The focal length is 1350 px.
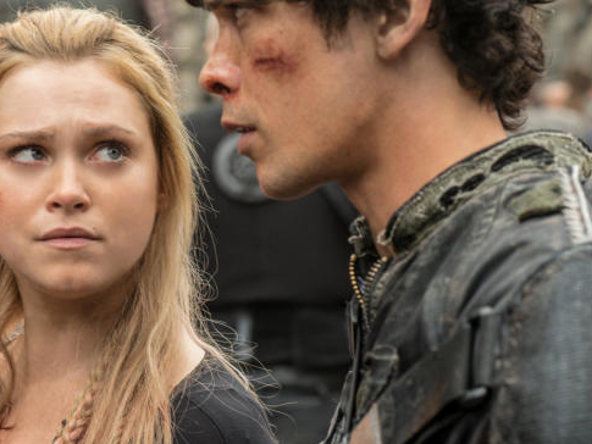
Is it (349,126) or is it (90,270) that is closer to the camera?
(349,126)

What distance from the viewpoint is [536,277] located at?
1268 mm

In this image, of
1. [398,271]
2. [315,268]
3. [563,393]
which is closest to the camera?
[563,393]

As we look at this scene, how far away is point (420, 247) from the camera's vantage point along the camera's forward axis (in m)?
1.47

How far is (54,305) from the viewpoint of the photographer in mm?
2210

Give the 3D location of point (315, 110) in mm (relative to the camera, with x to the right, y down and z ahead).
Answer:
(22, -128, 1546)

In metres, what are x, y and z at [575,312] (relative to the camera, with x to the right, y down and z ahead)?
(0.25, 0.08, 1.23)

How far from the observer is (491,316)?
128cm

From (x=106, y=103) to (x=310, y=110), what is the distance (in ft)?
2.32

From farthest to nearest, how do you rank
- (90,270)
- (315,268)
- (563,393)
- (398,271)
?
(315,268)
(90,270)
(398,271)
(563,393)

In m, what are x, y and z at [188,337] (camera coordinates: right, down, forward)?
(-0.18, 0.19, 2.26)

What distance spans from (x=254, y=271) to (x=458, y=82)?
215 centimetres

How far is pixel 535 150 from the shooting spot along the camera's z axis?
1491 mm

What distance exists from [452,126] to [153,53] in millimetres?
872

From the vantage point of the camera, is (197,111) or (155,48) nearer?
(155,48)

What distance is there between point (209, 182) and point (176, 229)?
4.73 ft

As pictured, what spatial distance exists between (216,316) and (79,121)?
1.65 m

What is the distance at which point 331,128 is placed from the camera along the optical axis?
1.54 m

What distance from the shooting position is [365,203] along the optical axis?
1.59m

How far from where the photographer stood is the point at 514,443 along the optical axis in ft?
4.02

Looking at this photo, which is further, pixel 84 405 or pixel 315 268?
pixel 315 268

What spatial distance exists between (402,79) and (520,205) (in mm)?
237

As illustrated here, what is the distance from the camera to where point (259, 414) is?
2124 millimetres
